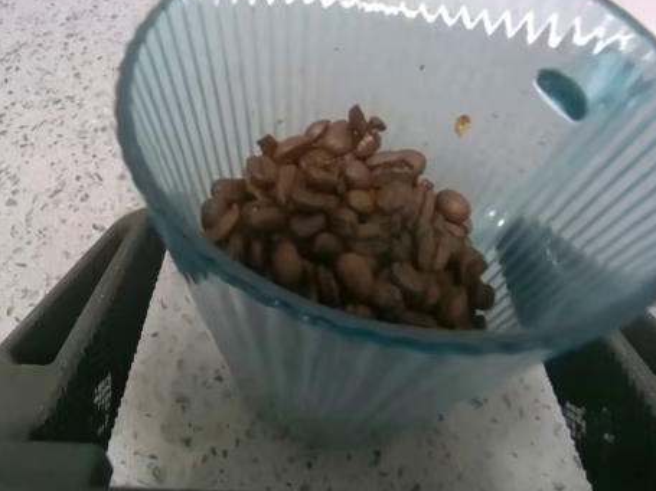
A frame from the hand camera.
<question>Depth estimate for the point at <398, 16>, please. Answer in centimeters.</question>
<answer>~11.8cm</answer>
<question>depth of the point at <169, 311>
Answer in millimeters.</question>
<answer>~159mm</answer>
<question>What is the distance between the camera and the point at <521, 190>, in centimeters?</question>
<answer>~12.1cm</answer>
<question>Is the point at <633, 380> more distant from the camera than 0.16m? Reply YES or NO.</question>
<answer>NO</answer>
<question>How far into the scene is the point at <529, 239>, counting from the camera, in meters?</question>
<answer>~0.117m</answer>
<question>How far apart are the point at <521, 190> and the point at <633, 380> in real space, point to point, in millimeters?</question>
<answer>~54mm</answer>
